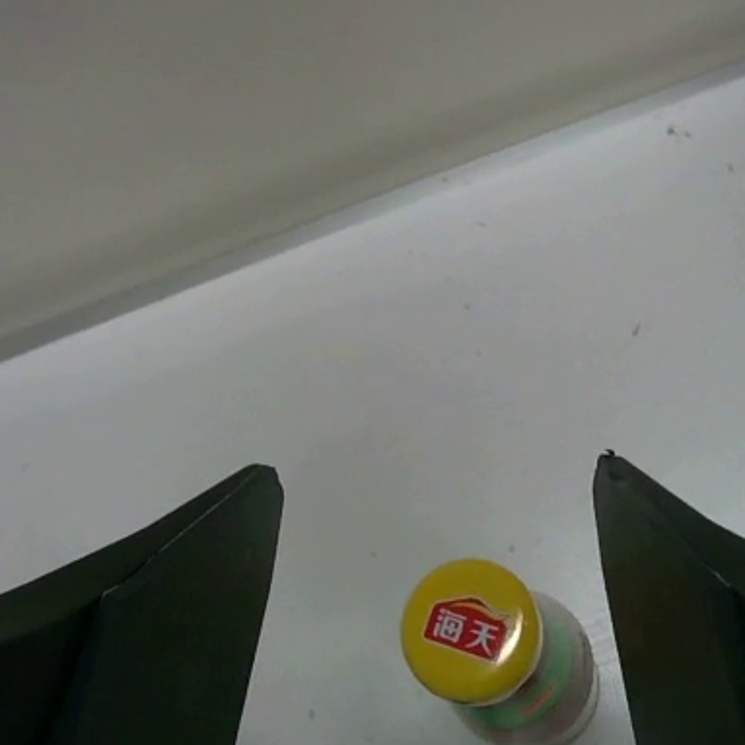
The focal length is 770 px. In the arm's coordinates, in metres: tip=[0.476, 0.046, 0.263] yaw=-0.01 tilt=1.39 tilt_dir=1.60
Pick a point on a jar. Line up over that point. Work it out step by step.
Jar: at (493, 646)
Going straight down, the gripper lands at: (480, 547)
Gap right in the image ~ 0.003 m
Gap up in the image ~ -0.023 m
Image right, in the arm's axes = (cos(yaw), sin(yaw)) = (cos(-0.01), sin(-0.01)) = (1.000, -0.010)
Image up, in the arm's axes = (-sin(yaw), cos(yaw)) = (0.010, 1.000)
Move = gap right * image right + gap up * image up = 0.003 * (1.000, -0.010) + (-0.023) * (0.010, 1.000) = (0.003, -0.023) m
New position = tip + move = (0.476, 0.046) + (0.003, -0.023) = (0.479, 0.023) m
Distance to move = sqrt(0.003**2 + (-0.023)**2) = 0.023 m
Lined up to begin with (within 0.02 m)? 0.023 >= 0.02, so no
